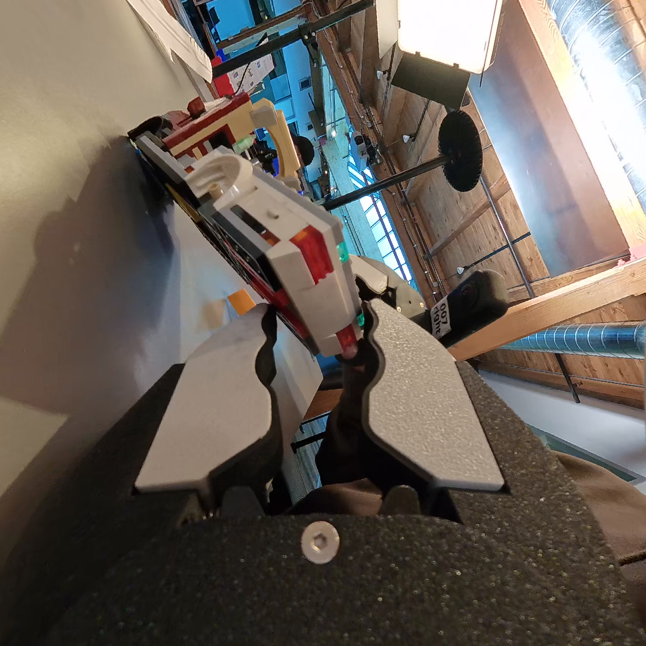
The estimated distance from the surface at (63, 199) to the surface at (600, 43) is 2.5 m.
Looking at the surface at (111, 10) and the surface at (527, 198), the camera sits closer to the surface at (111, 10).
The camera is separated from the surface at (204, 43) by 4.3 m.
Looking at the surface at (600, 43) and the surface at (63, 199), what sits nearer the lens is the surface at (63, 199).
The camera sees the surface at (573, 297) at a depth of 1.9 m.
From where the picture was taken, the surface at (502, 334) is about 1.9 m away.
